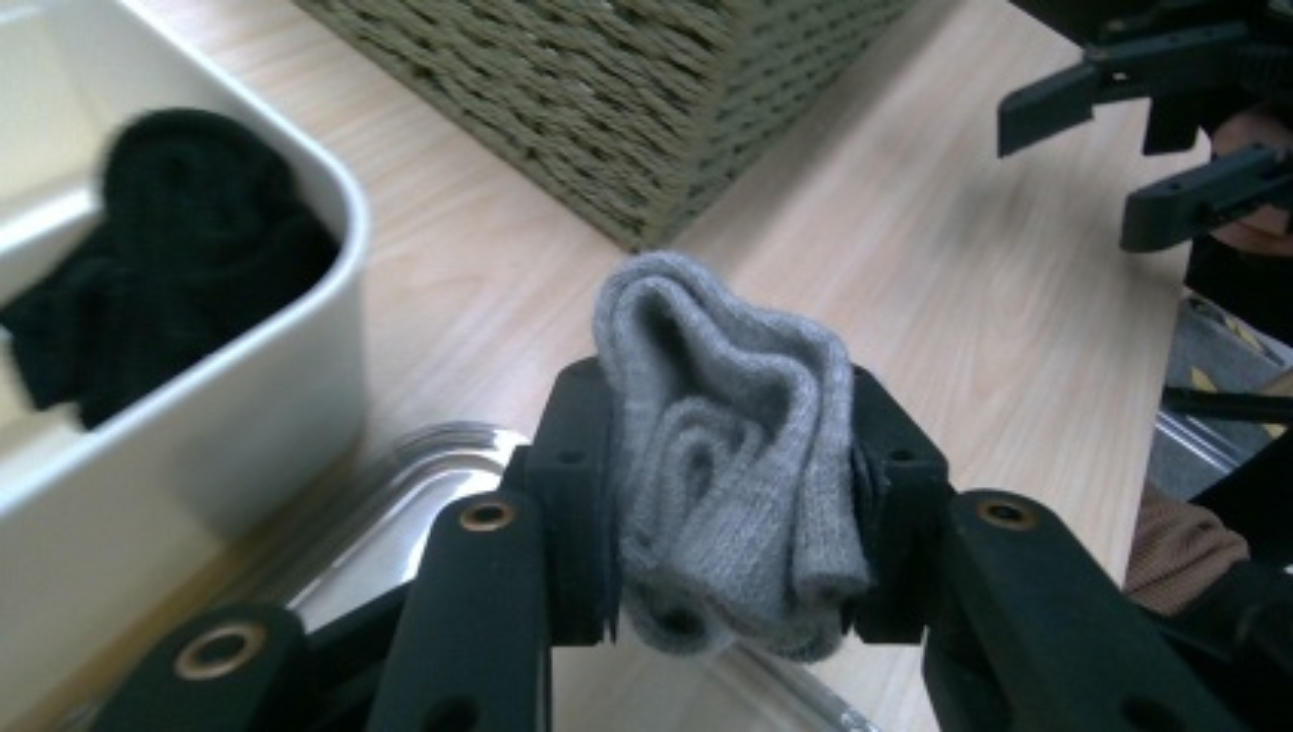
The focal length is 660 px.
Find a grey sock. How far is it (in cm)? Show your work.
Position in the image: (730, 373)
Edges: (716, 279), (747, 637)
Size in the image = sqrt((747 - 716)**2 + (637 - 279)**2) = 359 px
Real size ~ 4.9 cm
Depth = focal length * real size / size in the image = 660 * 4.9 / 359 = 9.0 cm
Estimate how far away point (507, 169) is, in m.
0.25
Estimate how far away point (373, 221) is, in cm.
22.1
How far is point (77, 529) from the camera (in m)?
0.10
